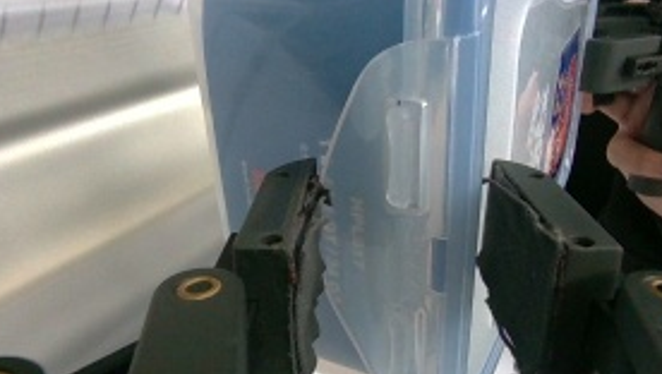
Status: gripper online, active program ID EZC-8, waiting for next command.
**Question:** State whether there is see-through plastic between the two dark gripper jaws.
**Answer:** Yes, clear plastic can be seen between the jaws.

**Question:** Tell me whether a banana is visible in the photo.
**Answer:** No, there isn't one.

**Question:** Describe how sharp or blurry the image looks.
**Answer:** Somewhat soft and slightly blurry.

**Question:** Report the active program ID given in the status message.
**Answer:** EZC-8

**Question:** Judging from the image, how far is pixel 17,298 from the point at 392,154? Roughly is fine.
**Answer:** 23 cm

